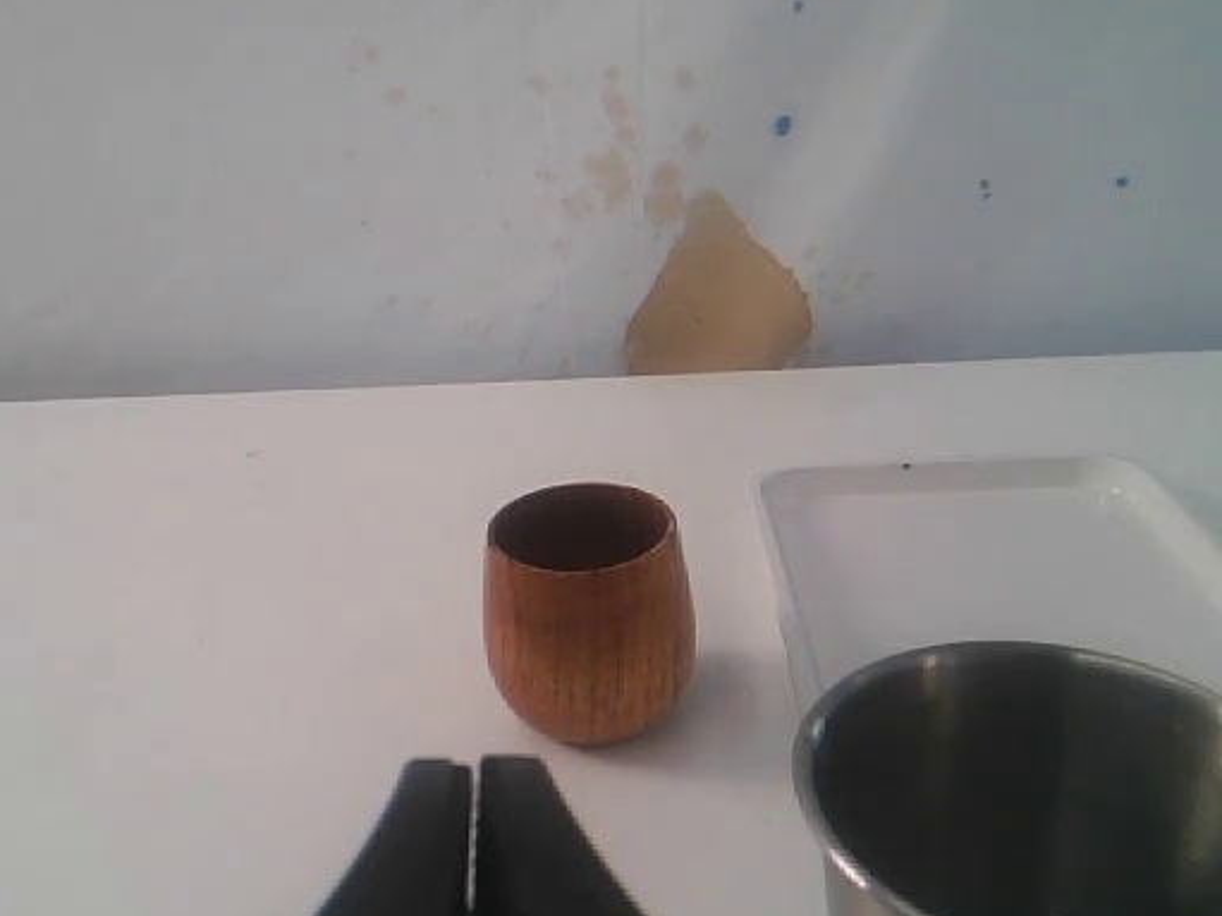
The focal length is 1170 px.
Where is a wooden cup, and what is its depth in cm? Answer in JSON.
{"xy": [587, 587], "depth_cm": 37.9}
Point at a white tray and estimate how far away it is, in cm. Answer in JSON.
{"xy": [1074, 551], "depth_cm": 49.3}
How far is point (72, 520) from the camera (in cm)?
62.5
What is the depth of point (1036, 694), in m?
0.26
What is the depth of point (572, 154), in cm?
69.7
